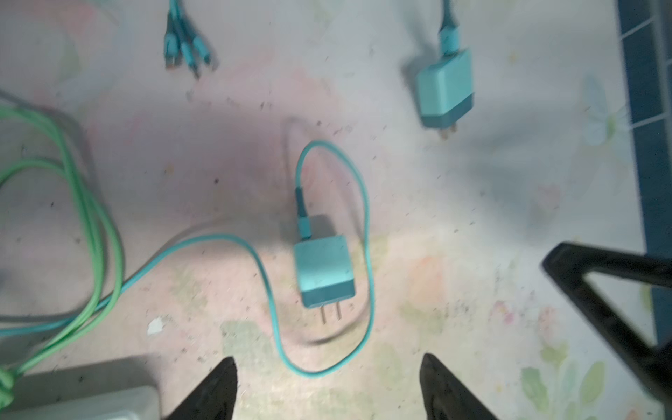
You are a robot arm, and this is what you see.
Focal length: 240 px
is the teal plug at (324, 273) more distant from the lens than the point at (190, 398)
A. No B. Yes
B. Yes
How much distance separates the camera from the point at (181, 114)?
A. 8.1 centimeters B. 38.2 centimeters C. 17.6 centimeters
C. 17.6 centimeters
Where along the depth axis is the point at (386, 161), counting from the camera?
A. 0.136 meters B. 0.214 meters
B. 0.214 meters
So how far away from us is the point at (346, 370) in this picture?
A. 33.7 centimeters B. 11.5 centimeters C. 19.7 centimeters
C. 19.7 centimeters
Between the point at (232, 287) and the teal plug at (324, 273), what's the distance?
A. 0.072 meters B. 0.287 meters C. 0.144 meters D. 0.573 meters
A. 0.072 meters
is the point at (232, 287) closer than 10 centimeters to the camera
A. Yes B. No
B. No
